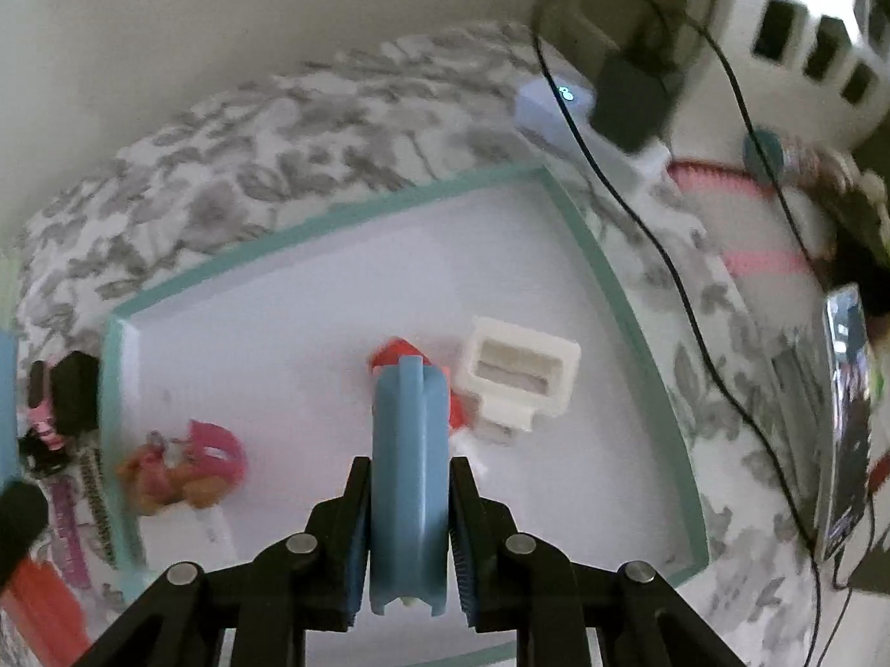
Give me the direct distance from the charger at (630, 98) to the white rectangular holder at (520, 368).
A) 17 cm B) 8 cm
A)
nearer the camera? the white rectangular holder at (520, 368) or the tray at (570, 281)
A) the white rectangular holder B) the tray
A)
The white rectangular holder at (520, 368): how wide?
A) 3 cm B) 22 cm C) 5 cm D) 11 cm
C)
